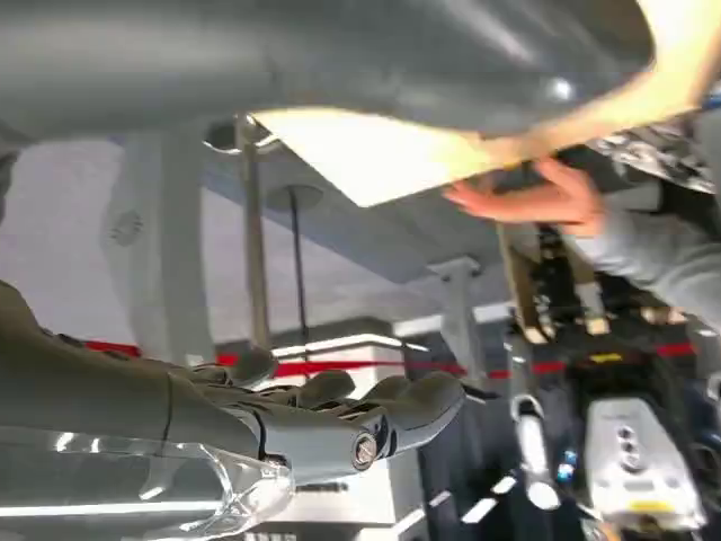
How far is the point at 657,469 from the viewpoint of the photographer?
1557mm

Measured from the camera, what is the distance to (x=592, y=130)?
57.3cm

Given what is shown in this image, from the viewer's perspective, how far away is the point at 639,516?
5.129ft

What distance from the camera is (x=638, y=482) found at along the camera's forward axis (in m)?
1.567

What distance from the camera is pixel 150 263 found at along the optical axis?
1.152m

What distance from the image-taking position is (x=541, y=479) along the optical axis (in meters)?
1.725

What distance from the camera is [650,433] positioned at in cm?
159.1

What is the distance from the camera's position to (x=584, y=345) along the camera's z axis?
174.4cm

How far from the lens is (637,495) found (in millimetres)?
1563

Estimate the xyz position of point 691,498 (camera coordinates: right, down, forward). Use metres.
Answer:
(0.969, 0.674, 1.518)
